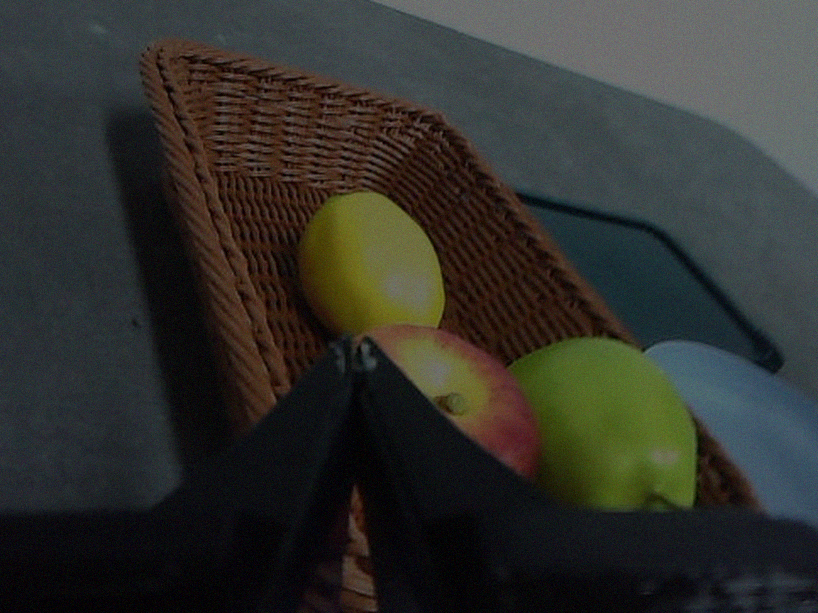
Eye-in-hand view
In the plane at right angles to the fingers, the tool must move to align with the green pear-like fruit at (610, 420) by 0.081 m right and 0.080 m down.
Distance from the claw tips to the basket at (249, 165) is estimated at 0.291 m.
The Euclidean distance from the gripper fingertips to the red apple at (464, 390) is 0.118 m.
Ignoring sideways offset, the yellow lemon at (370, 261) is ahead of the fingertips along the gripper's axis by 0.168 m.
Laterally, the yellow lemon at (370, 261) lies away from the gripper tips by 0.005 m right.
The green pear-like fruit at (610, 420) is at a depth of 0.249 m.
